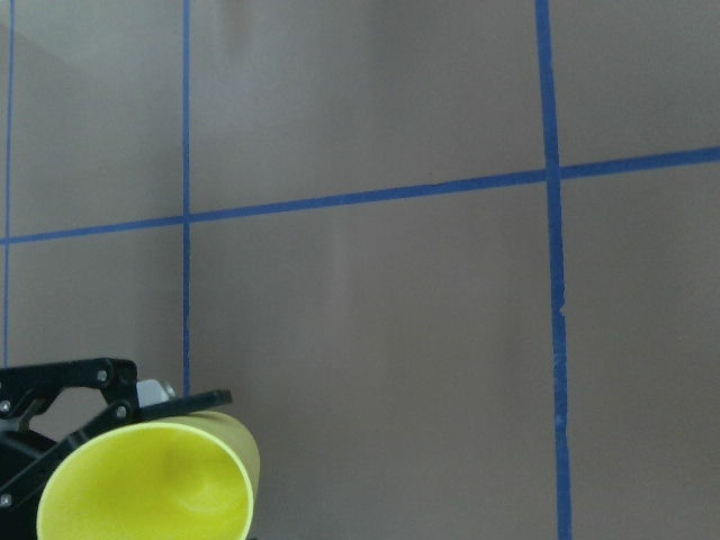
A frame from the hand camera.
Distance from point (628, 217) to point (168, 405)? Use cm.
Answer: Roughly 32.2 cm
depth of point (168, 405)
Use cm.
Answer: Roughly 24.4 cm
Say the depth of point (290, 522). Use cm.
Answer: Roughly 50.9 cm
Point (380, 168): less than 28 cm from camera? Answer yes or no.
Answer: No
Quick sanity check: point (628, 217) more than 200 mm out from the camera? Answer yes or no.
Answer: Yes
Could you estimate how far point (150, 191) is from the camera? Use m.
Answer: Roughly 0.631 m
